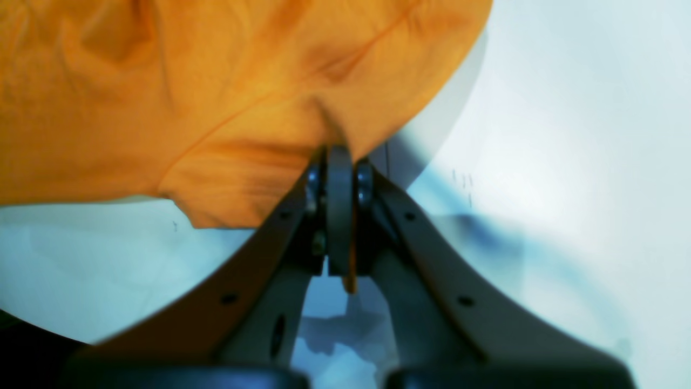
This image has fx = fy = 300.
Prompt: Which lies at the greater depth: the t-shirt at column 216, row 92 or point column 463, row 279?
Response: the t-shirt at column 216, row 92

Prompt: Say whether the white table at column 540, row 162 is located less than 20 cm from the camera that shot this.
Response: yes

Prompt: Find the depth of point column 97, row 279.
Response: 22.1 cm

